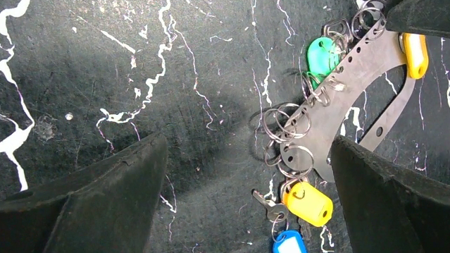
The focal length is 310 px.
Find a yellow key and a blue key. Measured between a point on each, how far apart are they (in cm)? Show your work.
Yellow key: pixel (307, 202), depth ≈ 20.7 cm
Blue key: pixel (290, 252), depth ≈ 20.8 cm
Difference across the image ≈ 3.7 cm
Depth difference = 20.8 − 20.7 = 0.1 cm
Straight-line distance = √(difference across the image² + depth difference²) = √(3.7² + 0.1²) = 3.7 cm
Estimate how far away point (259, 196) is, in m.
0.194
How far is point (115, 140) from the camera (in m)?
0.149
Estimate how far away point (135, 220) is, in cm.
11.0
